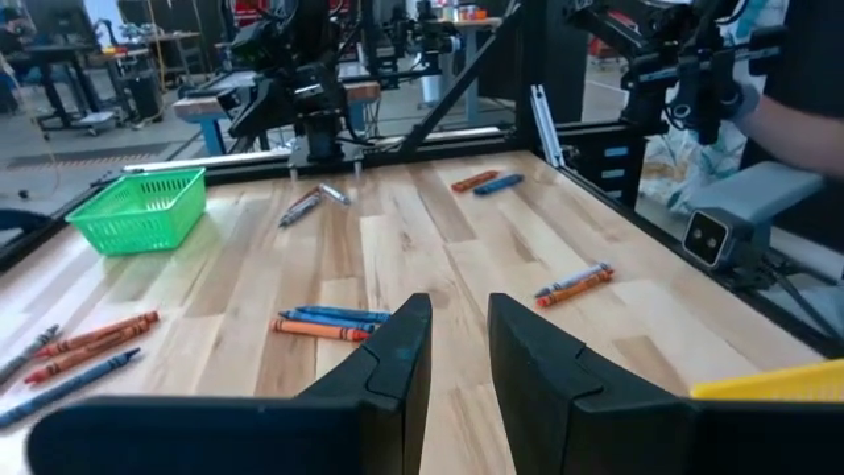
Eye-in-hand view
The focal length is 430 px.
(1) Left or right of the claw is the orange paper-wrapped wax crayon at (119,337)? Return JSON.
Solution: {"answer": "left"}
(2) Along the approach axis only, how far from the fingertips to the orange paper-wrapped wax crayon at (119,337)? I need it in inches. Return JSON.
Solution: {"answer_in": 8.6}
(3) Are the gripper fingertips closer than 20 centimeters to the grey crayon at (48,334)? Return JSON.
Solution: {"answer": false}
